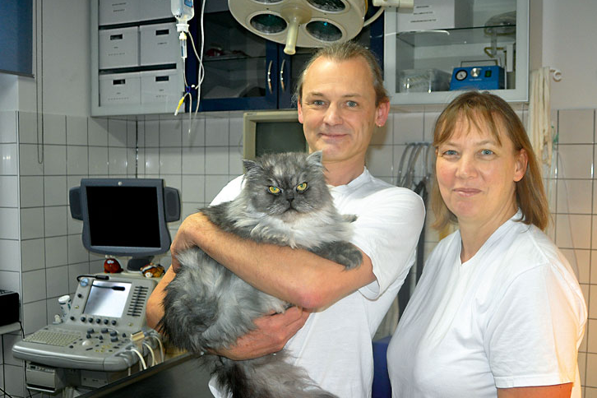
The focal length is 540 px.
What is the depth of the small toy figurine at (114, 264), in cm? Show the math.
Opposite edges: (103, 268), (123, 268)
Physical size: about 11.3 cm
Size in the image = 123 - 103 = 20 px
Depth = focal length * physical size / size in the image = 540 * 11.3 / 20 = 305.1 cm
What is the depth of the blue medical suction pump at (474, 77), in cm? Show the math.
Opposite edges: (450, 78), (505, 78)
Physical size: about 27.3 cm
Size in the image = 505 - 450 = 55 px
Depth = focal length * physical size / size in the image = 540 * 27.3 / 55 = 268.0 cm
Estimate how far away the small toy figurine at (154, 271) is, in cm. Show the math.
Opposite edges: (141, 271), (164, 270)
Physical size: about 12.7 cm
Size in the image = sqrt((164 - 141)^2 + (271 - 270)^2) = 23 px
Depth = focal length * physical size / size in the image = 540 * 12.7 / 23 = 298.2 cm
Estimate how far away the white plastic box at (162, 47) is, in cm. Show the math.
Opposite edges: (159, 23), (159, 65)
Physical size: about 25.7 cm
Size in the image = 65 - 23 = 42 px
Depth = focal length * physical size / size in the image = 540 * 25.7 / 42 = 330.4 cm
